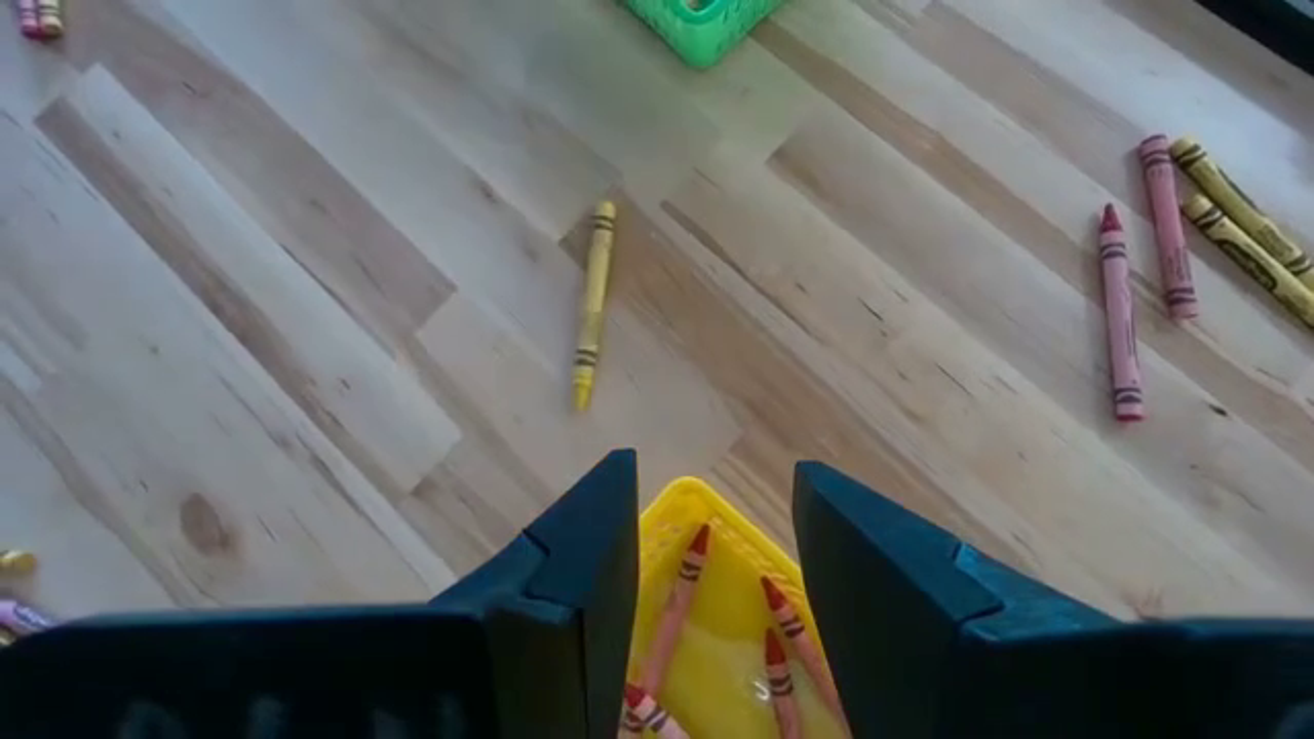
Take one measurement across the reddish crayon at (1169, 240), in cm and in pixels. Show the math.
Real size ≈ 7.9 cm
Edge pixels: (1151, 136), (1184, 318)
Size in the image = √((1184 − 1151)² + (318 − 136)²) = 185 px
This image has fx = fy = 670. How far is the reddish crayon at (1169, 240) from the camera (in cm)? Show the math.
Distance = focal length × real size ÷ size in the image = 670 × 7.9 ÷ 185 = 28.6 cm
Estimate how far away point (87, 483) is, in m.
0.30
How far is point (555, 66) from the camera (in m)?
0.32
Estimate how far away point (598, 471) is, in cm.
9.6
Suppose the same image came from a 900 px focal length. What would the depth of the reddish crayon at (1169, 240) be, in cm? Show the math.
Distance = focal length × real size ÷ size in the image = 900 × 7.9 ÷ 185 = 38.4 cm
